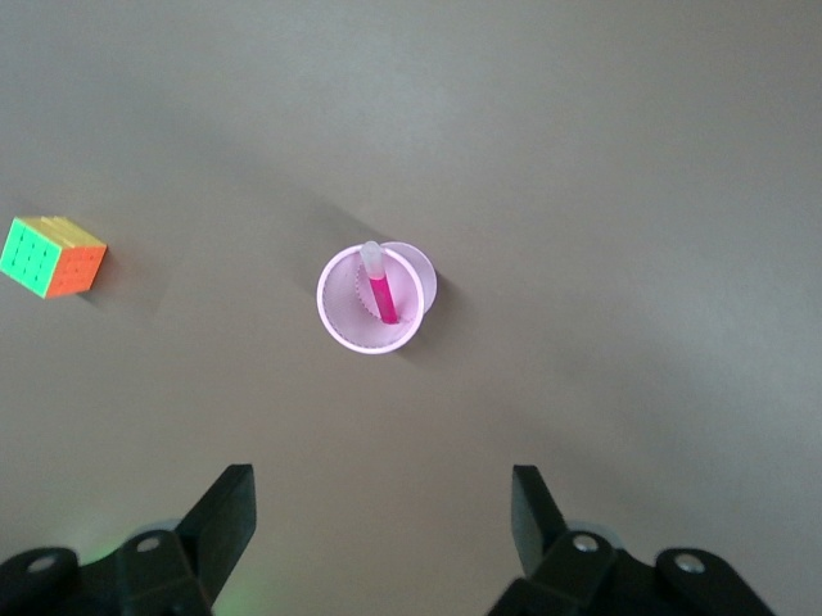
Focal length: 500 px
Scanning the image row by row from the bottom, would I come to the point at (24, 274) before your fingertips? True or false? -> False.
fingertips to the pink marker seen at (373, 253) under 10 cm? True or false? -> False.
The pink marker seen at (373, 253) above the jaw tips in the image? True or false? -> True.
